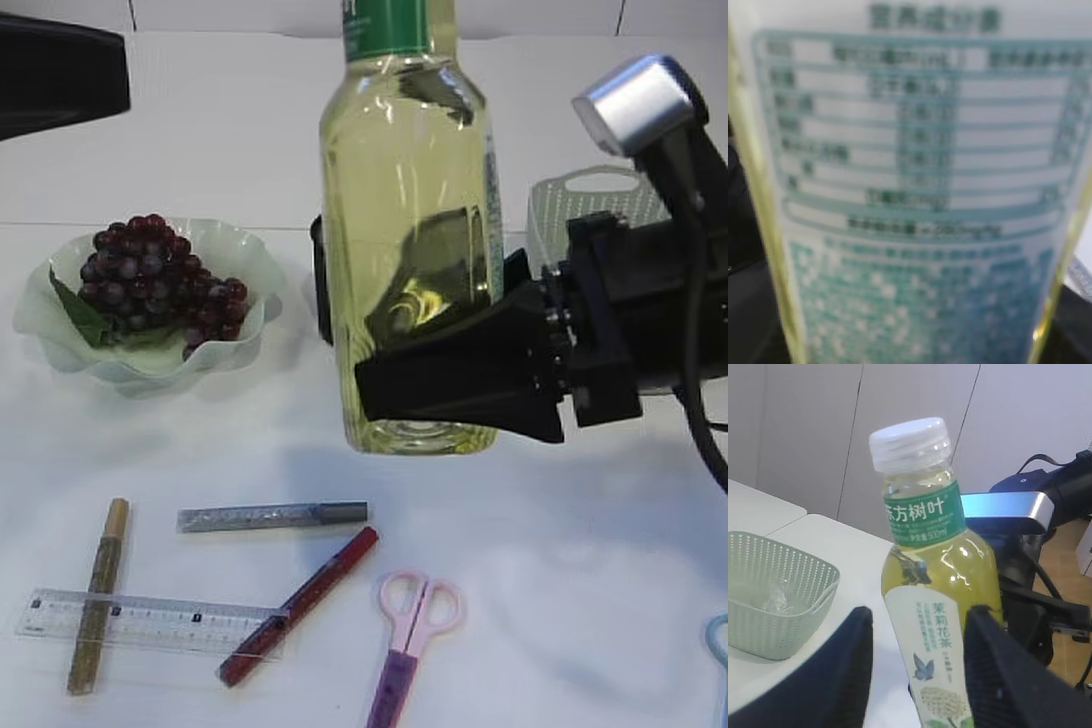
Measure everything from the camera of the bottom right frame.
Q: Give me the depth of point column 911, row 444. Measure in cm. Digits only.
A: 17.7
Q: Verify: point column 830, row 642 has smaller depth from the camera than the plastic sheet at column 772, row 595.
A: yes
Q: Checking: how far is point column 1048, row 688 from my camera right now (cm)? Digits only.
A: 7.5
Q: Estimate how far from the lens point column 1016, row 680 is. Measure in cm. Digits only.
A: 7.8
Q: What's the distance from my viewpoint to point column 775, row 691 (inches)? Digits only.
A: 2.9
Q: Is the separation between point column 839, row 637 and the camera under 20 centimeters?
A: yes
